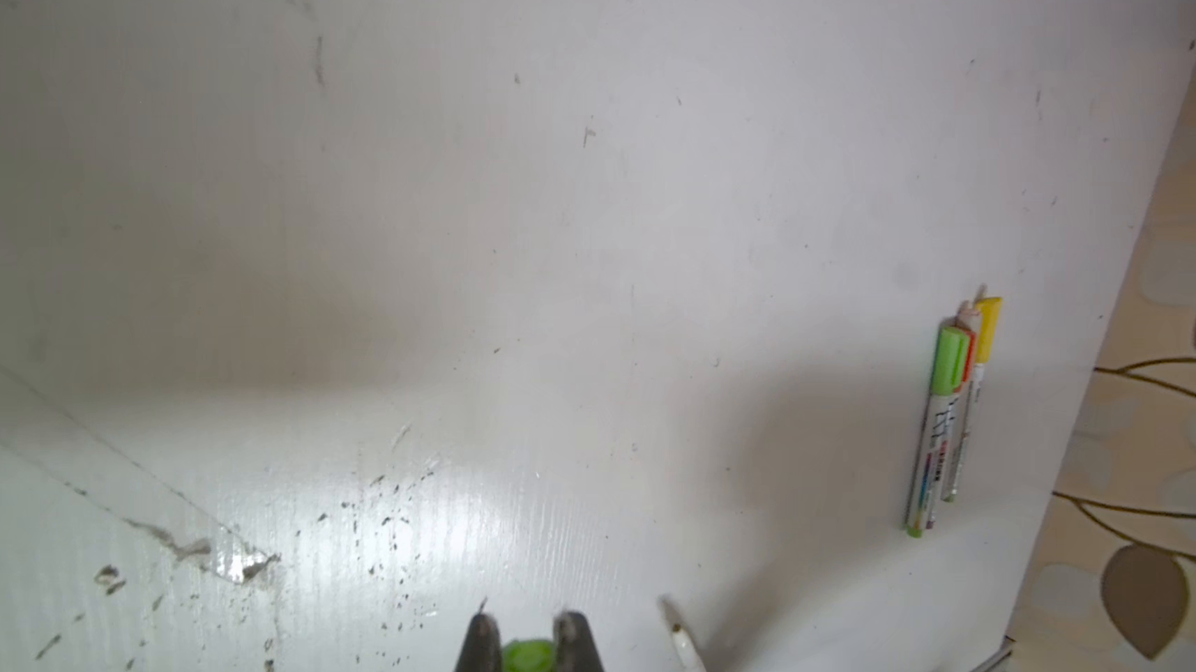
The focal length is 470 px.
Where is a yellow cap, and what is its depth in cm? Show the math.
Location: (988, 305)
Edges: (988, 298), (988, 359)
Span in the image = 359 - 298 = 61 px
Real span ≈ 3.9 cm
Distance = focal length · real span / span in the image = 470 · 3.9 / 61 = 30.0 cm
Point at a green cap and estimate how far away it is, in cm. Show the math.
Location: (951, 349)
Edges: (943, 394), (956, 327)
Span in the image = √((956 - 943)² + (394 - 327)²) = 68 px
Real span ≈ 4.1 cm
Distance = focal length · real span / span in the image = 470 · 4.1 / 68 = 28.3 cm
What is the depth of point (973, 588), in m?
0.437
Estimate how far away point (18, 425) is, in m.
0.101
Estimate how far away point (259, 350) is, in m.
0.120
